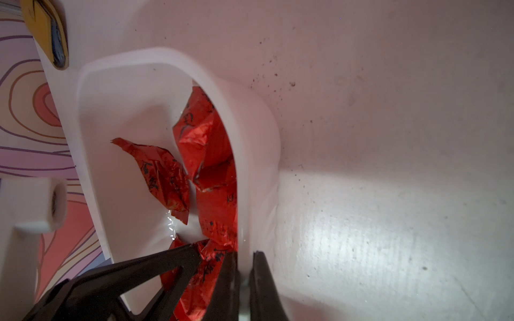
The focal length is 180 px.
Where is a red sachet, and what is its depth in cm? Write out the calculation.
Location: (163, 171)
Edges: (146, 184), (176, 161)
Size in pixels = sqrt((176 - 146)^2 + (184 - 161)^2) = 38 px
Physical size ≈ 4.0 cm
Distance = focal length * physical size / size in pixels = 180 * 4.0 / 38 = 18.9 cm
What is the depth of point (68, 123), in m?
0.366
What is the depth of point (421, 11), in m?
0.078
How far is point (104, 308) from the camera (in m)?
0.121
